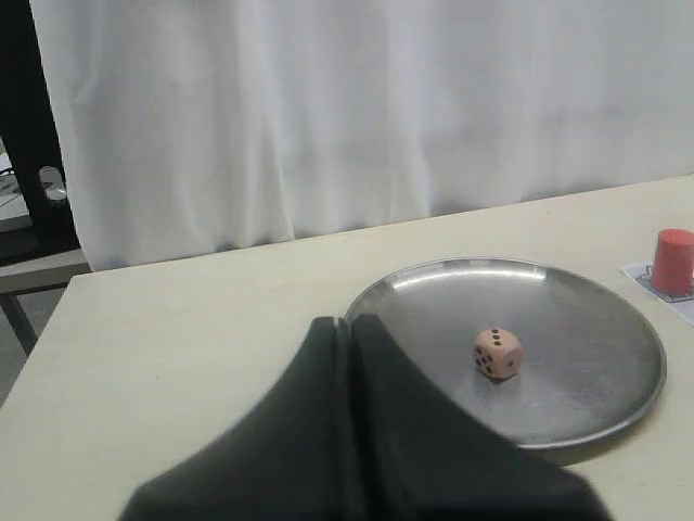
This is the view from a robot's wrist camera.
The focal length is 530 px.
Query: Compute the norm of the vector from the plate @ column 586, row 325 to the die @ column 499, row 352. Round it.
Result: 0.11m.
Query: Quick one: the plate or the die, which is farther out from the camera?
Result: The plate.
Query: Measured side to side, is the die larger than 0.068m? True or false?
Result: False.
